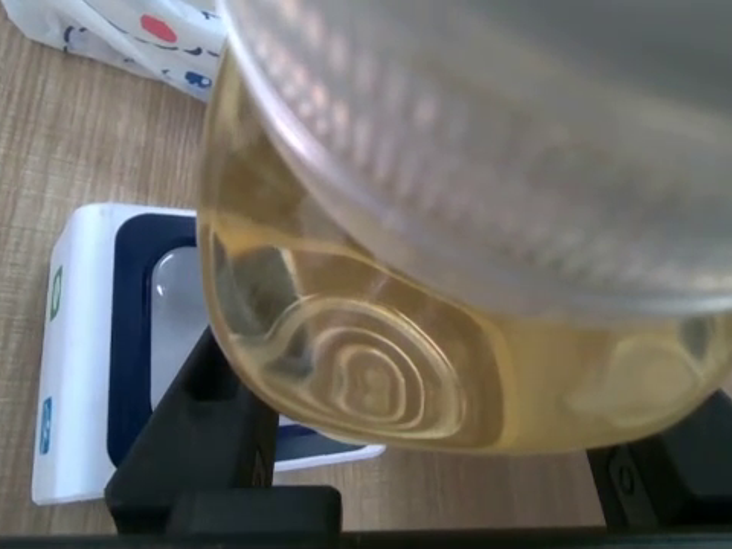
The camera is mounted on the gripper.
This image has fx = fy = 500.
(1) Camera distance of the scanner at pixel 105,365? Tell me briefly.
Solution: The camera is 15.1 centimeters from the scanner at pixel 105,365.
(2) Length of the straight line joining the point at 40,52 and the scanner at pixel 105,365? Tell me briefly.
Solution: I get 16.5 centimeters.
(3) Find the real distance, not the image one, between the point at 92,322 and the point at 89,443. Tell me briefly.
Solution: approx 3.5 centimeters
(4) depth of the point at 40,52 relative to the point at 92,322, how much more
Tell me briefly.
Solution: Roughly 7.3 centimeters farther from the camera.
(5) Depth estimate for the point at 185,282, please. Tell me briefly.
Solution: It's 17.1 centimeters away.
